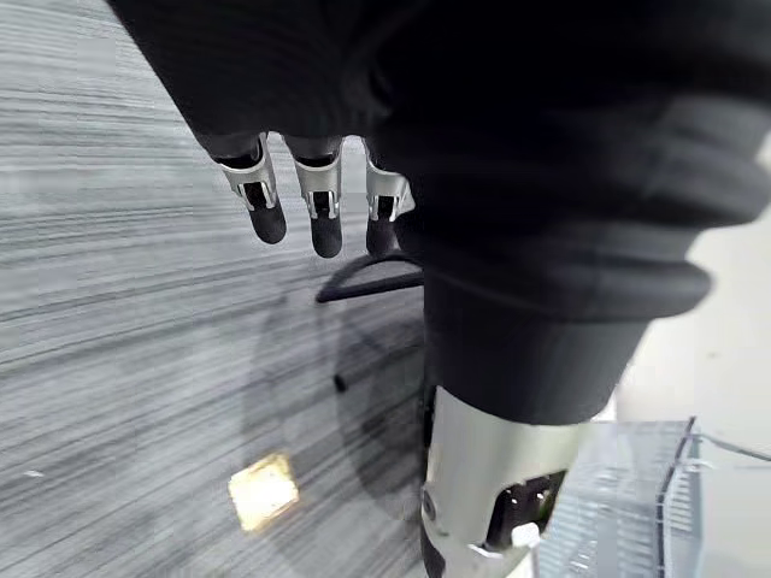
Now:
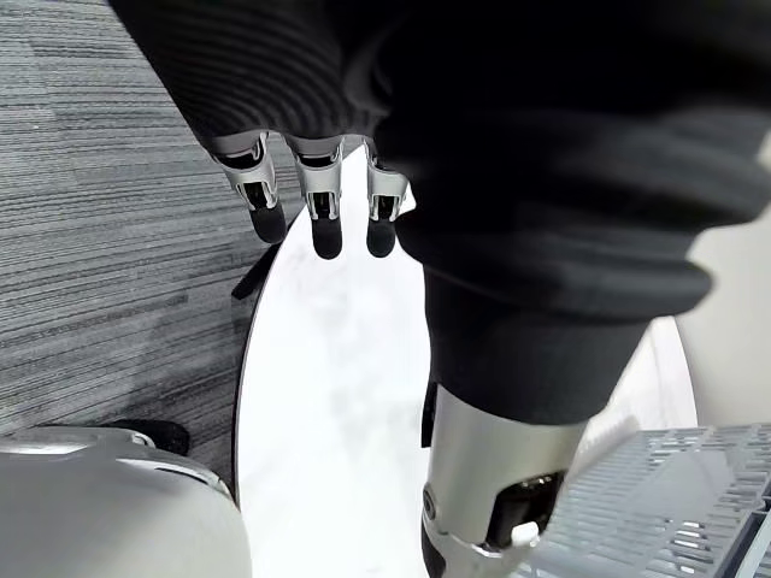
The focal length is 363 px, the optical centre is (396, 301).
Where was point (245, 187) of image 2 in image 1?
on the gripper
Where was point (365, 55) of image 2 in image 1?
on the gripper
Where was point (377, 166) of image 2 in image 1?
on the gripper
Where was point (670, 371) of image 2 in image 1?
hidden
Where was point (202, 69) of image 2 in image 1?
on the gripper
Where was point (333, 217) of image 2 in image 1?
on the gripper
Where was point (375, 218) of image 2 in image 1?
on the gripper
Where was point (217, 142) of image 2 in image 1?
on the gripper
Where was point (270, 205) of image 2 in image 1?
on the gripper
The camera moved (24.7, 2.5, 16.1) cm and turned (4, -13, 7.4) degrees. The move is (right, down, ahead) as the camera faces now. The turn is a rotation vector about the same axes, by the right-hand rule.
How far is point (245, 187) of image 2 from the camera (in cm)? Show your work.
Match in image 1: it moves with the camera, so can't triangulate
Depth ≈ 15.0 cm
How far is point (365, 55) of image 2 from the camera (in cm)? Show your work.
Match in image 1: it moves with the camera, so can't triangulate
Depth ≈ 5.4 cm
